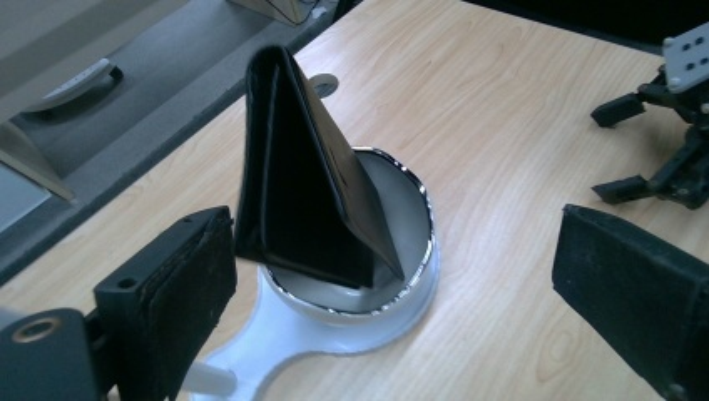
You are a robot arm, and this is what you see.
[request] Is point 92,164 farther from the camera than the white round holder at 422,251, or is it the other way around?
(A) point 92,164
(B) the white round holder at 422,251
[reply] A
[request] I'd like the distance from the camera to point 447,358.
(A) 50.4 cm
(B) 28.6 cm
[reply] B
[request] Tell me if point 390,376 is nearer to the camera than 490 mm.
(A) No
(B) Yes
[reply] B
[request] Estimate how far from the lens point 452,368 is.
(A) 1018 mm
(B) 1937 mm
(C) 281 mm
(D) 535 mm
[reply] C
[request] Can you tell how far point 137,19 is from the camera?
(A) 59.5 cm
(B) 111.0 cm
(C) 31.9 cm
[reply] B
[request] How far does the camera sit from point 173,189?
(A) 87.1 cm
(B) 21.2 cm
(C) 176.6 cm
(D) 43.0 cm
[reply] D
